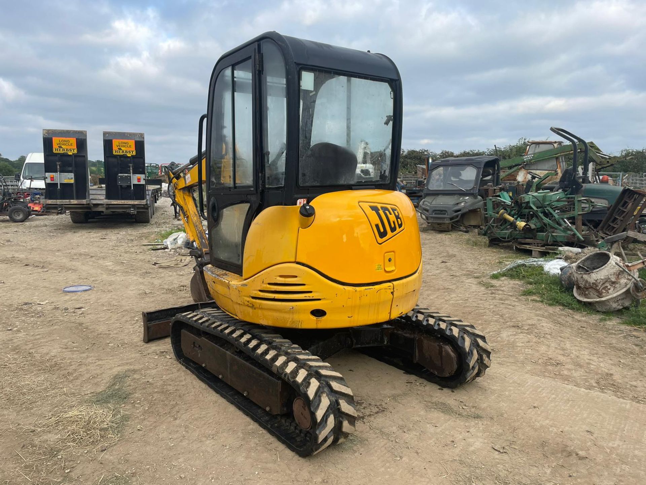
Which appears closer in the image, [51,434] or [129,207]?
[51,434]

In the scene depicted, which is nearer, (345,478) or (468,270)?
(345,478)

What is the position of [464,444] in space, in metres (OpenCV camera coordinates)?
(0.96, 1.36, 3.23)

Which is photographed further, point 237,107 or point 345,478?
point 237,107

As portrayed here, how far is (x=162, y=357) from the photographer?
15.5 feet

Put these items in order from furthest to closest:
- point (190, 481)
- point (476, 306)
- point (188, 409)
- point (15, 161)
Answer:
1. point (15, 161)
2. point (476, 306)
3. point (188, 409)
4. point (190, 481)

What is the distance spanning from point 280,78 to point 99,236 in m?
11.9

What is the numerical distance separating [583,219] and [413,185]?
34.7 ft

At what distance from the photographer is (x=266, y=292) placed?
3.40m

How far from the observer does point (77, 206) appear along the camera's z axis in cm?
1502

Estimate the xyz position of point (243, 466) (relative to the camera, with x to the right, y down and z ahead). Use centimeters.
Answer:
(-50, 140, 299)

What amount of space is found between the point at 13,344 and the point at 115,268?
428cm

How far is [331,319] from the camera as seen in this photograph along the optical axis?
3330 mm

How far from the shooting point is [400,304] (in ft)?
11.8

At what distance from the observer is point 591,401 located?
386 centimetres

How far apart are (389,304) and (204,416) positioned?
63.9 inches

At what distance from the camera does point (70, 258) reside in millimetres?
10336

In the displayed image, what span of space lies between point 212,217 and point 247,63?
1369 millimetres

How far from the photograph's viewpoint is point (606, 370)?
454cm

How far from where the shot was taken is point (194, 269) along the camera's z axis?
5.84m

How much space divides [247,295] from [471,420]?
75.0 inches

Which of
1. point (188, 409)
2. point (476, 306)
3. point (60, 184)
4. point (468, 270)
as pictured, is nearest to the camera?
point (188, 409)

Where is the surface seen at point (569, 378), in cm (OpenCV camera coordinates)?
(225, 124, 437)
